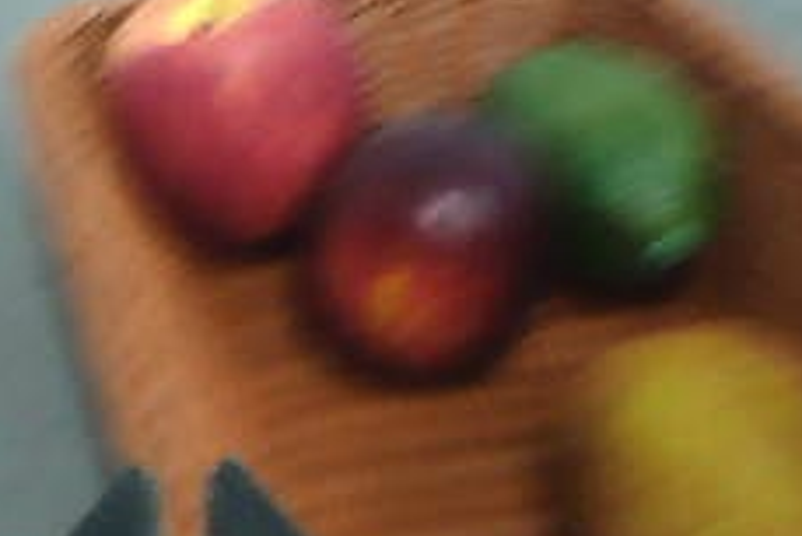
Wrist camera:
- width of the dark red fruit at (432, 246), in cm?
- Just about 5.2 cm.
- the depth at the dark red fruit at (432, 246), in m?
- The camera is 0.359 m from the dark red fruit at (432, 246).
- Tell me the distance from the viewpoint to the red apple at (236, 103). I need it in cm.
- It's about 40.1 cm away.
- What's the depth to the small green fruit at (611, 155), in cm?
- Somewhere near 38.9 cm.
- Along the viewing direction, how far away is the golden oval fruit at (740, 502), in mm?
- Roughly 287 mm from the viewpoint.
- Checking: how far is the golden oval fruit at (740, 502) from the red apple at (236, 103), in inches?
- Around 6.3 in.
